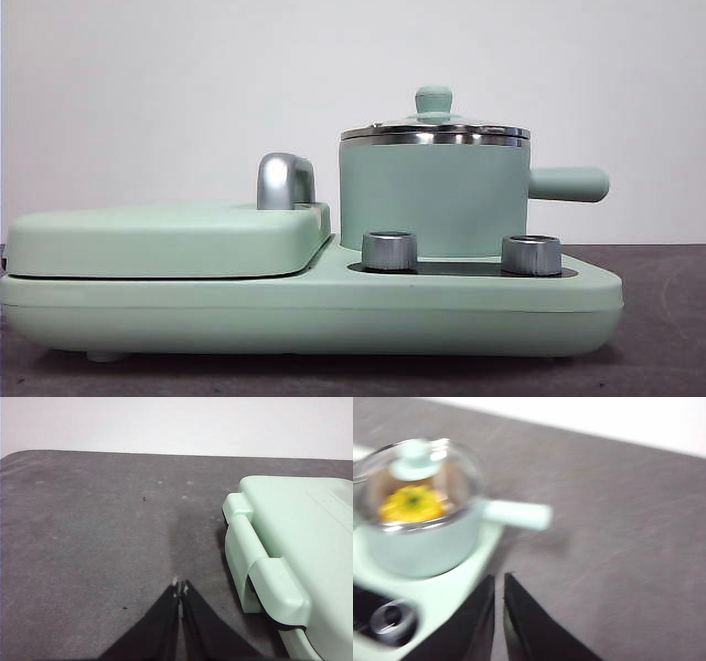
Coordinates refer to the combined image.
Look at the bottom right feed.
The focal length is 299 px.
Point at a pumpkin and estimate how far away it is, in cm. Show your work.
Pixel: (413, 504)
Endpoints: (380, 506), (445, 501)
Size in the image = √((445 − 380)² + (506 − 501)²) = 65 px
Real size ≈ 8.0 cm
Distance from the camera = focal length × real size / size in the image = 299 × 8.0 / 65 = 36.8 cm
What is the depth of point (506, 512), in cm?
36.0
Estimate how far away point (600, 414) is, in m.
0.710
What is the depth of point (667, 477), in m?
0.620
